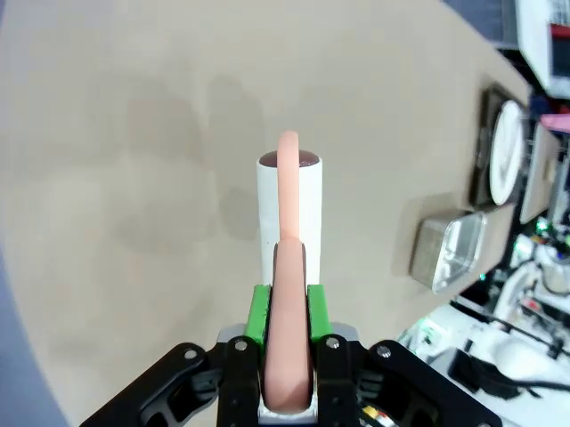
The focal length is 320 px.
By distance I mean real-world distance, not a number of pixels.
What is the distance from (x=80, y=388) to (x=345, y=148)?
1.230 feet

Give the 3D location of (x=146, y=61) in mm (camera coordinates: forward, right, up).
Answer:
(208, -104, 118)

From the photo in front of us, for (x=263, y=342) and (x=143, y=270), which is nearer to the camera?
(x=263, y=342)

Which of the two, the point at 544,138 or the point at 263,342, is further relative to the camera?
the point at 544,138

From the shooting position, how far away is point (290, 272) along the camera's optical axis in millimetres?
160

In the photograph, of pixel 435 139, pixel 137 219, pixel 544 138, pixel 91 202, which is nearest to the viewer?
pixel 91 202

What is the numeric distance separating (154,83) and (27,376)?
0.931 ft

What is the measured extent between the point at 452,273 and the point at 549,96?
5.564 ft

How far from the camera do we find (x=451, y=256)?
1.944 feet

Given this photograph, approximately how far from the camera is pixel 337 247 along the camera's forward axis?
38.7cm

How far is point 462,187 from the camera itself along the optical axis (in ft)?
1.840

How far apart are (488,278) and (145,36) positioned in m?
2.721

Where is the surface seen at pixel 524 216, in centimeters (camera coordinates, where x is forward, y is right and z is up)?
(154.5, 141.6, 1.1)

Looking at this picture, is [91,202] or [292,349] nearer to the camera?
[292,349]

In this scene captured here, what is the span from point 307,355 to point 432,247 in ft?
1.344

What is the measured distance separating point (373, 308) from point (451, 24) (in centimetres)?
48.4

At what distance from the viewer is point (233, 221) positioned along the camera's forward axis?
11.53 inches

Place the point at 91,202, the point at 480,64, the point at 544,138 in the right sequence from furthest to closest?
the point at 544,138, the point at 480,64, the point at 91,202

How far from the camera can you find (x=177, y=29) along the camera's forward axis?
0.213 meters

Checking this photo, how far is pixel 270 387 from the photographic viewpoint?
10.6 centimetres

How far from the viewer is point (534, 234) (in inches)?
69.21

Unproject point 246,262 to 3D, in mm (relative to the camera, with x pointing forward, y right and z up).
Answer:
(314, -37, -44)

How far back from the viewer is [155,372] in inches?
3.82
